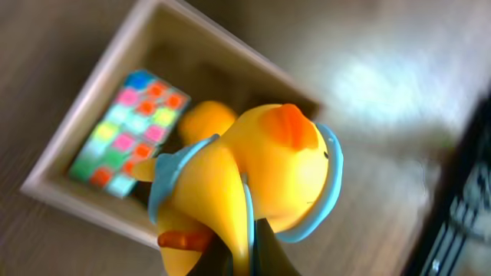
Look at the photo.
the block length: 12.1 cm
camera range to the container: 20.8 cm
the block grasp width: 5.9 cm
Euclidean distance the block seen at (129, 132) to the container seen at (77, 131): 4.5 cm
